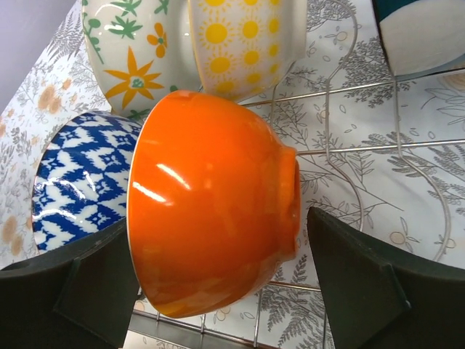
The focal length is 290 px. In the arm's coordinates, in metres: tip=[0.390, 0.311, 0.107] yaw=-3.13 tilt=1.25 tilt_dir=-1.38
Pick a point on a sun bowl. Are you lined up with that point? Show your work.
Sun bowl: pixel (240, 43)
Where the gripper would land, going straight down: (230, 214)
Gap right in the image ≈ 0.020 m
Gap up in the image ≈ 0.082 m
Image right, in the arm's axes = (cos(yaw), sin(yaw)) = (cos(-3.13), sin(-3.13)) = (-1.000, -0.012)
Image up, in the arm's axes = (-sin(yaw), cos(yaw)) = (0.012, -1.000)
Move = gap right × image right + gap up × image up = 0.020 × (-1.000, -0.012) + 0.082 × (0.012, -1.000) = (-0.019, -0.082) m
New position = tip + move = (0.390, 0.311) + (-0.019, -0.082) = (0.371, 0.229) m
Length of the move = √((-0.019)² + (-0.082)²) = 0.084 m
Lined up (within 0.02 m)? 0.084 ≥ 0.02, so no
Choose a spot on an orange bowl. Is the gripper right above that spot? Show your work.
Orange bowl: pixel (211, 240)
Where the gripper would land, going straight down: (230, 214)
Gap right in the image ≈ 0.014 m, after correcting for the viewing angle (in raw pixels, the point is left of the landing spot)
Gap up in the image ≈ -0.018 m
Image right, in the arm's axes = (cos(yaw), sin(yaw)) = (cos(-3.13), sin(-3.13)) = (-1.000, -0.012)
Image up, in the arm's axes = (-sin(yaw), cos(yaw)) = (0.012, -1.000)
Move = gap right × image right + gap up × image up = 0.014 × (-1.000, -0.012) + (-0.018) × (0.012, -1.000) = (-0.014, 0.018) m
New position = tip + move = (0.390, 0.311) + (-0.014, 0.018) = (0.376, 0.329) m
Length of the move = √((-0.014)² + 0.018²) = 0.023 m
Lined up (within 0.02 m)? 0.023 ≥ 0.02, so no
